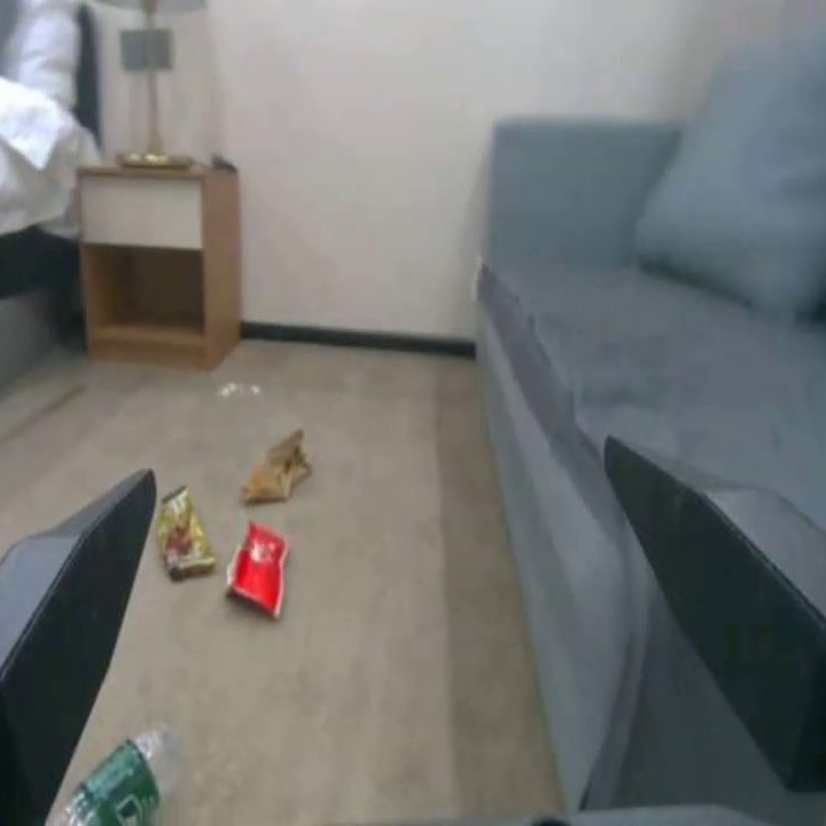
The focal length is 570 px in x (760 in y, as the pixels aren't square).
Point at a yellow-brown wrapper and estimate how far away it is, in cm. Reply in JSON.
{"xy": [178, 529], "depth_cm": 97.2}
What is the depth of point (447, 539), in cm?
100.7
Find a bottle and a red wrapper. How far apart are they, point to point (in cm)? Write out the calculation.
Bottle: at (125, 789), depth ≈ 51.6 cm
Red wrapper: at (255, 575), depth ≈ 83.4 cm
Gap in the image plane ≈ 10.7 cm
Depth gap = 83.4 - 51.6 = 31.8 cm
Distance = √(gap in the image plane² + depth gap²) = √(10.7² + 31.8²) = 33.6 cm
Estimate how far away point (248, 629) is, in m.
0.795
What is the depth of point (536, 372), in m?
0.770
